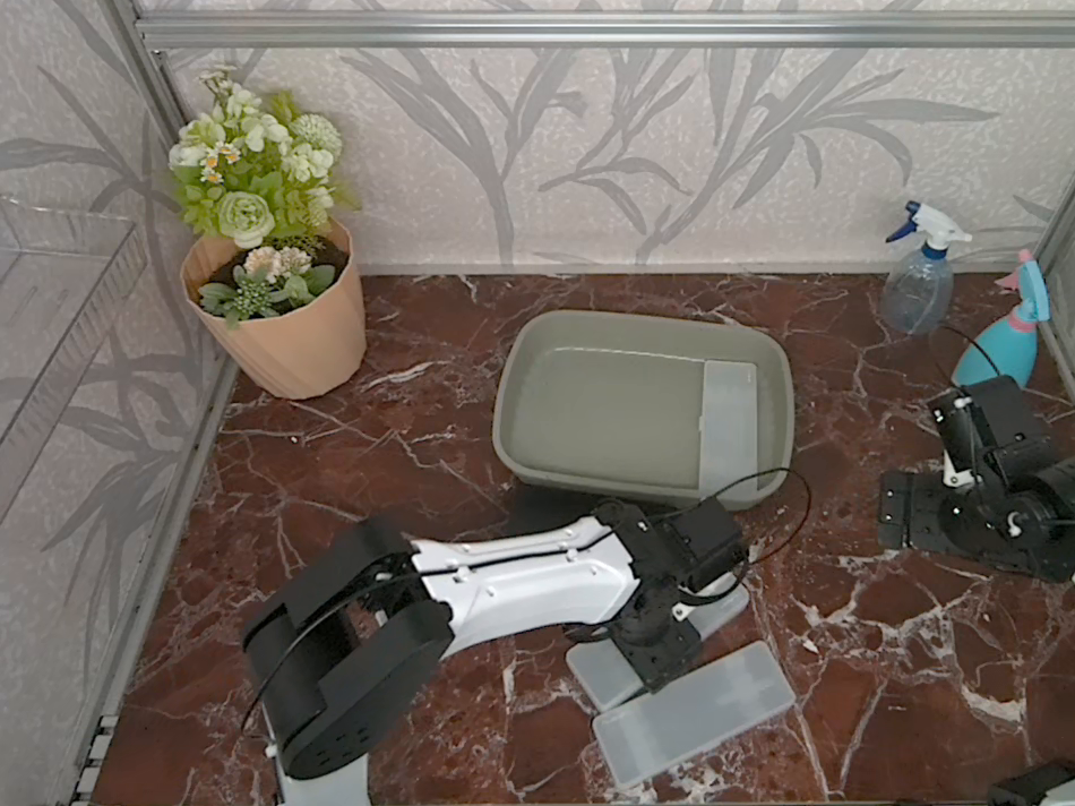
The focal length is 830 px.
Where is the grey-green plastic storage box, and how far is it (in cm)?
(605, 403), 111.4 cm
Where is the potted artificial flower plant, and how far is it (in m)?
(280, 282), 0.958 m
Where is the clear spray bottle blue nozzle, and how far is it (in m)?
(918, 292), 1.167 m
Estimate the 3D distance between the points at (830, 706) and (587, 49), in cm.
78.3
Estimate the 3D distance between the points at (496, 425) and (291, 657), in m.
0.523
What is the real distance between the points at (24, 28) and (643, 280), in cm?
77.8
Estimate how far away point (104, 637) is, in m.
0.938
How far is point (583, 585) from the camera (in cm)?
57.3
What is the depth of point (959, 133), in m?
1.110
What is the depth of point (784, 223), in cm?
121.9
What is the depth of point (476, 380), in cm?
111.5
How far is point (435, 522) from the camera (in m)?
0.979
